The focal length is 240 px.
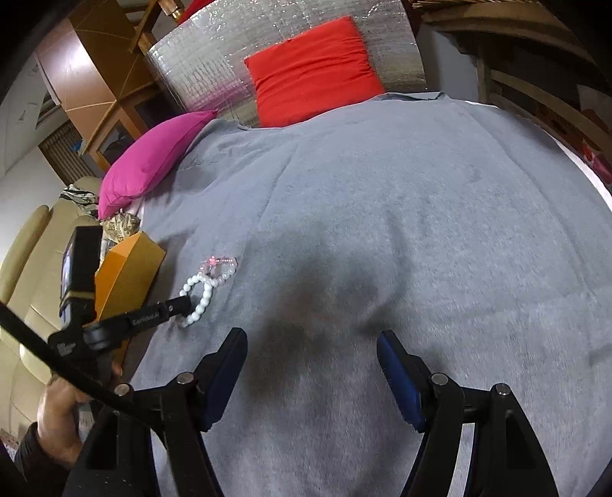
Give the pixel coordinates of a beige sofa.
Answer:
(27, 245)

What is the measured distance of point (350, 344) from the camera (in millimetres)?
151

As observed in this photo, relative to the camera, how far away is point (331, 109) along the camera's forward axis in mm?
545

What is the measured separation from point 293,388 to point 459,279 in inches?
5.56

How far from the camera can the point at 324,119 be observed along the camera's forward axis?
1.458ft

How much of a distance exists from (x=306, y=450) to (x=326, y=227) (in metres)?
0.190

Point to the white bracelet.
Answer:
(199, 294)

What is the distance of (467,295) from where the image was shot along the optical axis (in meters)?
0.138

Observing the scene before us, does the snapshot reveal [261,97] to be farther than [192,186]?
Yes

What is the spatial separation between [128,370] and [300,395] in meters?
0.266

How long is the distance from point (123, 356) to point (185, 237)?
221 millimetres

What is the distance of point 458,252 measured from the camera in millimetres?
158

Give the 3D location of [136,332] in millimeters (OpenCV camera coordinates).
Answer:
(-132, 49, 139)

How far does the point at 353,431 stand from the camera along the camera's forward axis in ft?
0.378

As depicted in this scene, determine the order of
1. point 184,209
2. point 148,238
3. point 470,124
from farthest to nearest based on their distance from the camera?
point 184,209 > point 148,238 > point 470,124

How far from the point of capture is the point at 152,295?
0.303 m

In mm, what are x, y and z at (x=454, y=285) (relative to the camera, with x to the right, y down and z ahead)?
(104, 12, 146)

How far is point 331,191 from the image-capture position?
0.256m

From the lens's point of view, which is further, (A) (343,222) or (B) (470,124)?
(B) (470,124)
